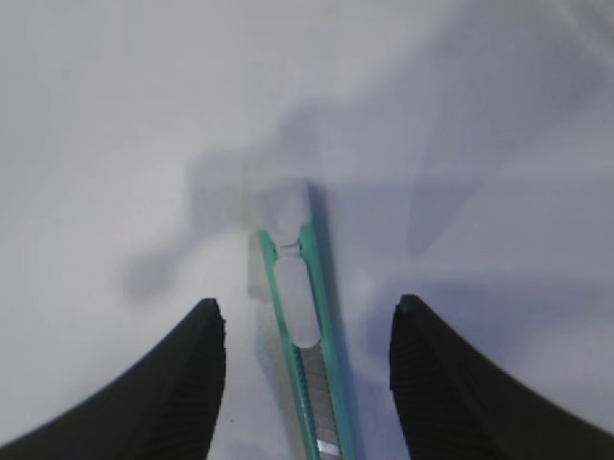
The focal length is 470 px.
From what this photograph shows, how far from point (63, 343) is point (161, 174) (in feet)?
0.220

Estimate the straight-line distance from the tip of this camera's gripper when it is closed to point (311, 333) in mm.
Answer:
15

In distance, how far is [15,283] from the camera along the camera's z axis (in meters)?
0.150

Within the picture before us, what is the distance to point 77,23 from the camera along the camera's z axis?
0.130 meters

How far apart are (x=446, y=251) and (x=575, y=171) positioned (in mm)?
41

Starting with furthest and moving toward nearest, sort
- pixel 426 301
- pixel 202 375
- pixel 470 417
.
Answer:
pixel 426 301 → pixel 202 375 → pixel 470 417

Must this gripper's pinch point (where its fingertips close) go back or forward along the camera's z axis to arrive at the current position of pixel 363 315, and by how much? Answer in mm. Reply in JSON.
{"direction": "forward", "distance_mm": 25}

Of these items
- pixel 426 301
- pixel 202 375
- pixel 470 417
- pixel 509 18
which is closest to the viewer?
pixel 470 417

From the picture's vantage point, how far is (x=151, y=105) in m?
0.134

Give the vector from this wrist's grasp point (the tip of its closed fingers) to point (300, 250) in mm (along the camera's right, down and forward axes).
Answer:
(-1, -15, 9)

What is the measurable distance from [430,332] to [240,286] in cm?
6.8

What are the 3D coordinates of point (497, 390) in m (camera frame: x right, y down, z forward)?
(0.030, 0.029, 0.076)

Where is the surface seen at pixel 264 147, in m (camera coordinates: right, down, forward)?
(-0.013, -0.019, 0.135)

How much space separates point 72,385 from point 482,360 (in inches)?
5.31

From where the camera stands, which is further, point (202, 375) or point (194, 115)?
point (194, 115)

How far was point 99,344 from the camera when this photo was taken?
0.504ft

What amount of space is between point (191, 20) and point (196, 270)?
7.2 centimetres

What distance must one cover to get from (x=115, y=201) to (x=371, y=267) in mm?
79

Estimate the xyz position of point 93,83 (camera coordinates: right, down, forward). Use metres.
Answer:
(-0.061, -0.036, 0.134)

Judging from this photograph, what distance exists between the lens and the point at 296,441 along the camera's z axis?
0.158 meters

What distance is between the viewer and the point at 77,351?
0.155 m

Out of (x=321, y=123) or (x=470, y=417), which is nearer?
(x=470, y=417)

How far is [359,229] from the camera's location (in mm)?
139

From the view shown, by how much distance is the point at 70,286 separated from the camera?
0.491 ft

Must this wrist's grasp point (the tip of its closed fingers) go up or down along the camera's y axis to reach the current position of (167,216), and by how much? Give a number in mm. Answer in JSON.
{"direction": "up", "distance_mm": 24}

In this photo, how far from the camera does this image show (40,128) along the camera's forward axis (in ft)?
0.452
